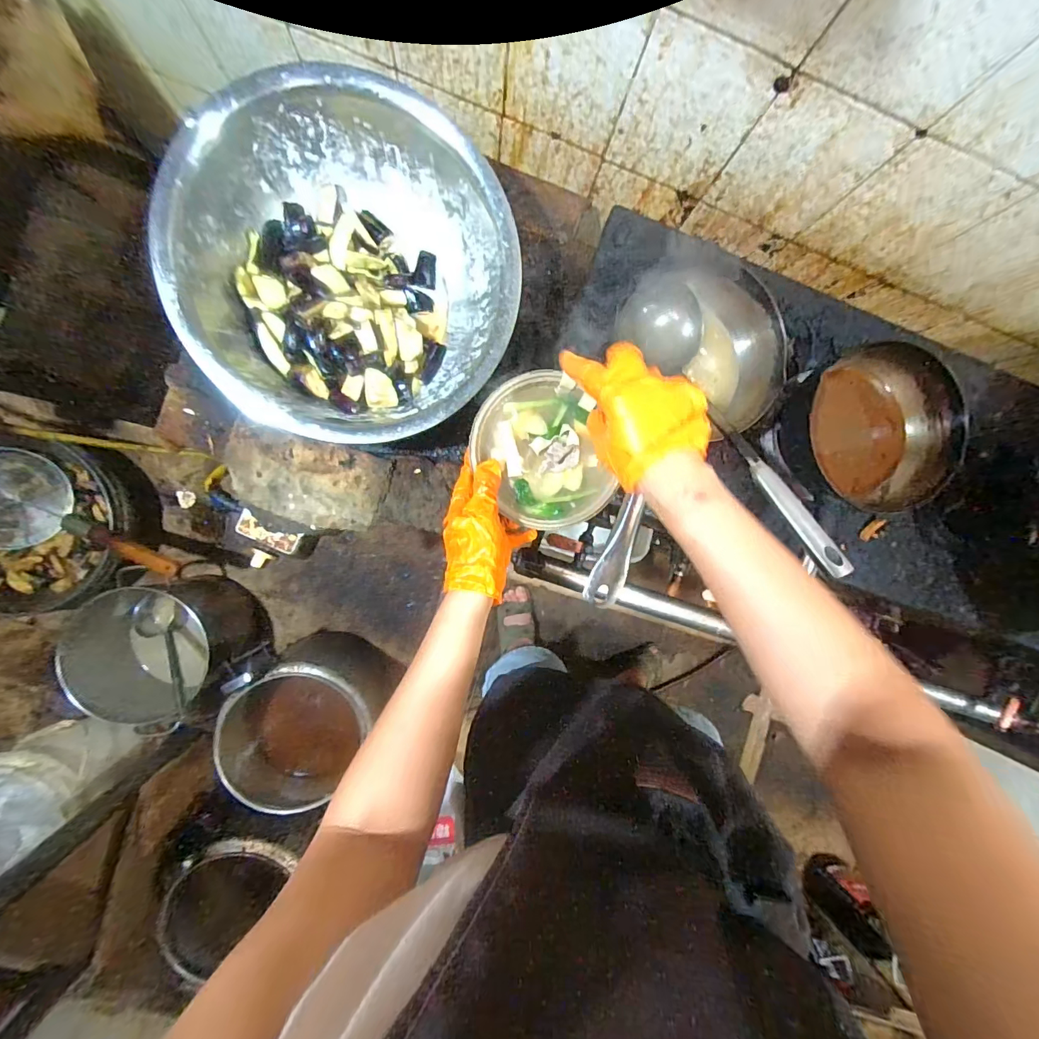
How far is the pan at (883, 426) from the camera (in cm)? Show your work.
Endpoints: (777, 426), (968, 426)
Real span ≈ 24.1 cm
Span in the image = 968 - 777 = 191 px
Focal length ≈ 450 px
Distance from the camera = focal length · real span / span in the image = 450 · 24.1 / 191 = 56.8 cm
